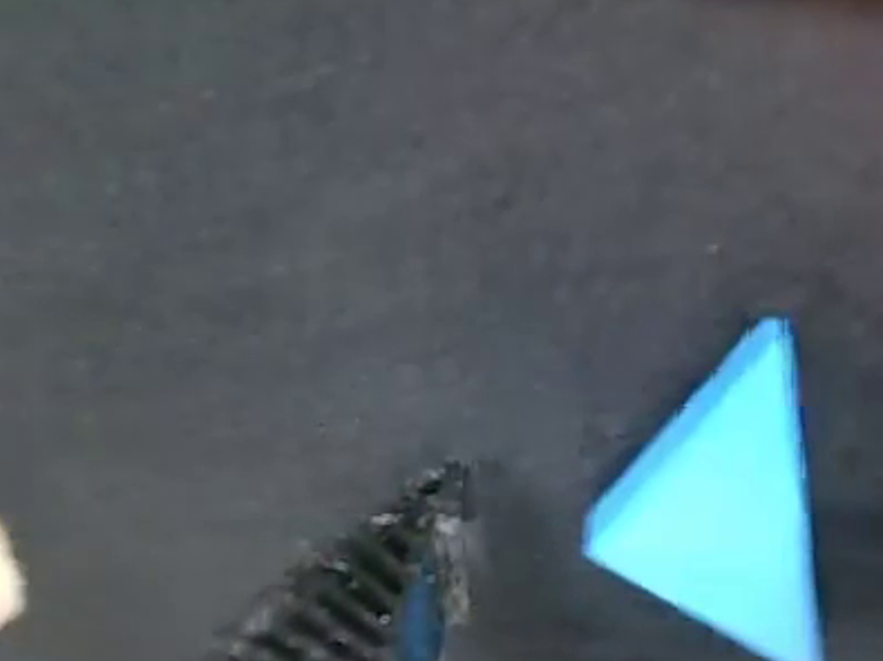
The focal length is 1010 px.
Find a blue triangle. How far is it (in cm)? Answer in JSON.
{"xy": [725, 501], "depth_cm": 11.4}
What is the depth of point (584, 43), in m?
0.10
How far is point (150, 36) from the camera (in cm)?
10.5
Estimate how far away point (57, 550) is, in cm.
13.9
